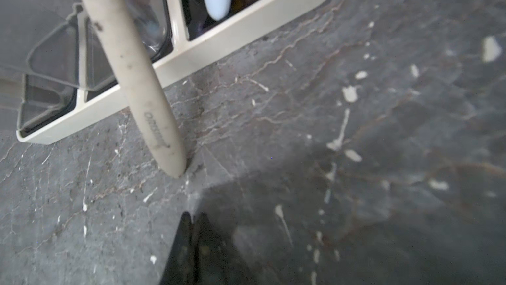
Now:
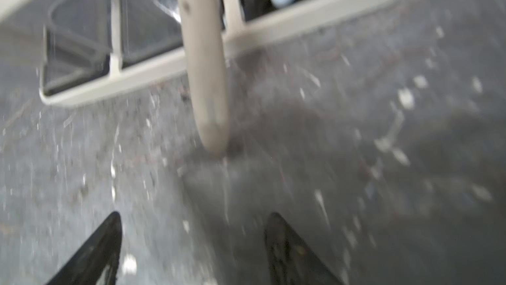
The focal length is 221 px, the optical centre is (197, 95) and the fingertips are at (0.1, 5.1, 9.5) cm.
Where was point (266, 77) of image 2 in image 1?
[220, 91]
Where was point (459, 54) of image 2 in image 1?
[393, 44]
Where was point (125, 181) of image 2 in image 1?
[96, 216]
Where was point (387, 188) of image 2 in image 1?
[345, 193]
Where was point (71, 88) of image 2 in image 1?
[43, 124]
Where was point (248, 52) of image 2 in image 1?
[202, 68]
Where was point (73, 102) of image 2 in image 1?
[49, 139]
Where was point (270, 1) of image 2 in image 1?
[209, 16]
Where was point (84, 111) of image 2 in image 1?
[60, 147]
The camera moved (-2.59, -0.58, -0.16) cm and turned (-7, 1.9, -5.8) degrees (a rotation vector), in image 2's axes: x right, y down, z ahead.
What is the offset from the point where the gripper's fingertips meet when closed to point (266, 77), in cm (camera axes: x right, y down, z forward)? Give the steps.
Same point in image 1: (220, 91)
Lens distortion: small
Corrected for the turn = (220, 91) rotated by (7, -1.9, 5.8) degrees = (214, 66)
Disparity in x = 214 − 266 = -52 px
Pixels from centre = 214 − 197 = 17 px
Depth = (focal length × move right − pixels from centre × move ahead) / disparity = (221 × (-2.59) − 17 × (-0.16)) / (-52) = (-572.39 − (-2.72)) / (-52) = -569.67 / (-52) = 11.0 cm
Right of the camera = (x − centre x) × depth / focal length = (266 − 197) × 11.0 / 221 = 3.4 cm
Down from the camera = (y − centre y) × depth / focal length = (77 − 95) × 11.0 / 221 = -0.9 cm
From the fingertips = (right, down, depth) − fingertips = (3.4, -0.9, 11.0) − (0.1, 5.1, 9.5) = (3.3, -6.0, 1.5) cm
Between the fingers? no
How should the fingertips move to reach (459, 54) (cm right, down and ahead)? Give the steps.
Same point in image 1: (393, 44)
Lens distortion: small
Corrected for the turn = (393, 44) rotated by (7, -1.9, 5.8) degrees = (391, 37)
Disparity in x = 391 − 459 = -68 px
Pixels from centre = 391 − 197 = 194 px
Depth = (focal length × move right − pixels from centre × move ahead) / disparity = (221 × (-2.59) − 194 × (-0.16)) / (-68) = (-572.39 − (-31.04)) / (-68) = -541.35 / (-68) = 8.0 cm
Right of the camera = (x − centre x) × depth / focal length = (459 − 197) × 8.0 / 221 = 9.5 cm
Down from the camera = (y − centre y) × depth / focal length = (54 − 95) × 8.0 / 221 = -1.5 cm
From the fingertips = (right, down, depth) − fingertips = (9.5, -1.5, 8.0) − (0.1, 5.1, 9.5) = (9.4, -6.6, -1.5) cm
Between the fingers? no
